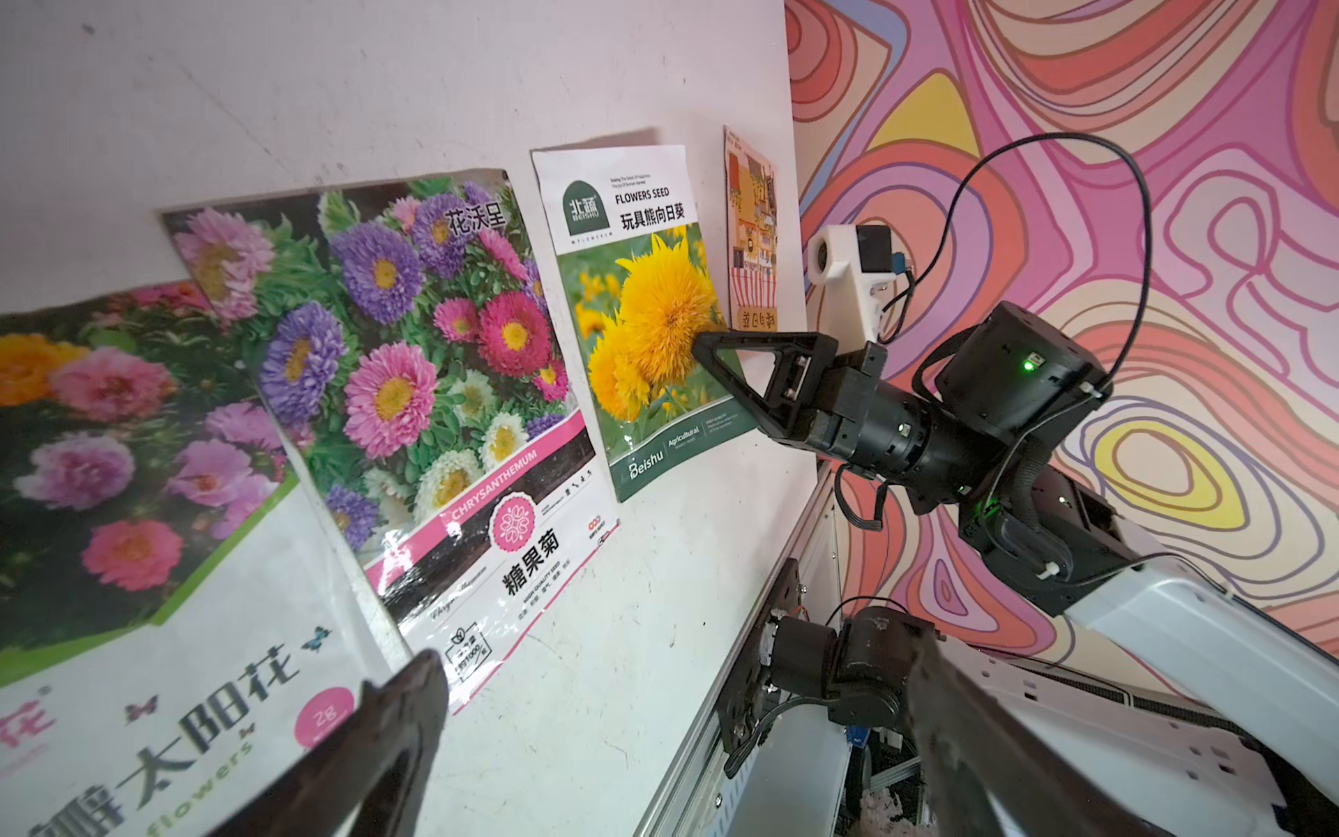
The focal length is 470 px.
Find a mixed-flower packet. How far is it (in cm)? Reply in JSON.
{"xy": [374, 291], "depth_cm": 15.4}
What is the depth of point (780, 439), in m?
0.33
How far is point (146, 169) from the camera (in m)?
0.11
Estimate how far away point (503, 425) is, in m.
0.20
